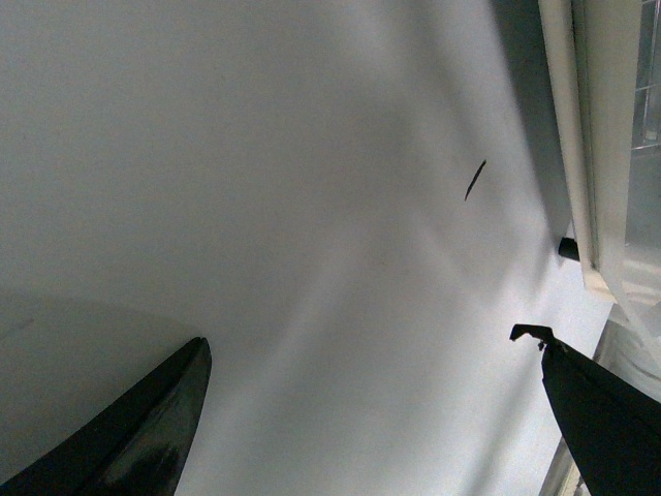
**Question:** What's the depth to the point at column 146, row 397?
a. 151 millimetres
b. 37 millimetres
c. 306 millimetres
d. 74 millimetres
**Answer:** d. 74 millimetres

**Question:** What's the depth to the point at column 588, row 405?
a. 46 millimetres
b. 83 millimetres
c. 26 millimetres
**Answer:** b. 83 millimetres

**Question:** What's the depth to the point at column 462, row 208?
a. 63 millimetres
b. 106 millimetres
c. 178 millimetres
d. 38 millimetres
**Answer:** c. 178 millimetres

